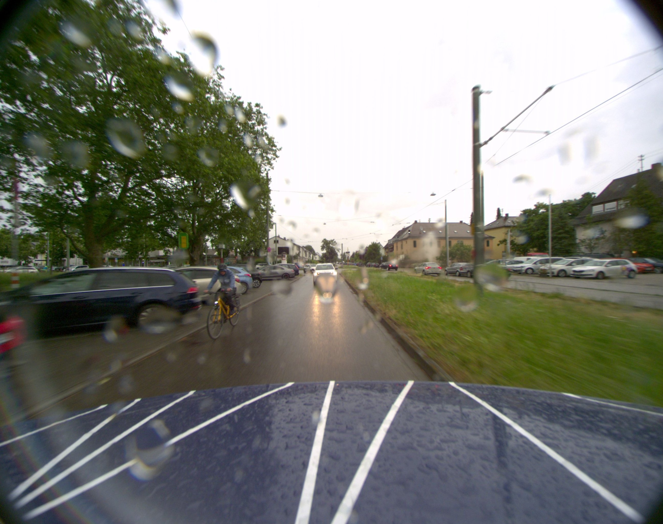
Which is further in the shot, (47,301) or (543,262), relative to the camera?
(543,262)

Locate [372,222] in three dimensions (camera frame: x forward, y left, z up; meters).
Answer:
(26.49, -4.46, 4.78)

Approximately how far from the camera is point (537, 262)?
2276 cm

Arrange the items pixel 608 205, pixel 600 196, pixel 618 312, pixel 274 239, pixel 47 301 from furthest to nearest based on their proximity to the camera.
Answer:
pixel 274 239 > pixel 600 196 > pixel 608 205 > pixel 618 312 > pixel 47 301

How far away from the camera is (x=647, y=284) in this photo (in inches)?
538

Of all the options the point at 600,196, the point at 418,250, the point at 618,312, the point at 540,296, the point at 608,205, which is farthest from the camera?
the point at 418,250

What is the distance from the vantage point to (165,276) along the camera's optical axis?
5971 mm

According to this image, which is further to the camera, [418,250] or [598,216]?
[418,250]

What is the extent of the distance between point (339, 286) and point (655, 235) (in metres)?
35.9

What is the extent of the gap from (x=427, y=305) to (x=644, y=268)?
27921 mm

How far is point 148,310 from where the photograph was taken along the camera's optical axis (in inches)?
220

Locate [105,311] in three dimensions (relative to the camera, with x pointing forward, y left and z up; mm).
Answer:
(5088, 4966, -1017)

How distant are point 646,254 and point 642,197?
21.6ft

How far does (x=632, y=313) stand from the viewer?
21.3 ft

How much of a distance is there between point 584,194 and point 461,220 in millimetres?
21604

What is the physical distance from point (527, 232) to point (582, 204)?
9.11 m

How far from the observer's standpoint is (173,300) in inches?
228

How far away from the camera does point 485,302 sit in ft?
21.5

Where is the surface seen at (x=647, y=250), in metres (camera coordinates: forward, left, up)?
(25.81, -34.83, 1.53)

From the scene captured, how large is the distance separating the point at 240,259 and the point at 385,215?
42326 millimetres

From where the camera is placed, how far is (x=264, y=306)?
9.55m

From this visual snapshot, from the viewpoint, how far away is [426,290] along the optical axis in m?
10.1
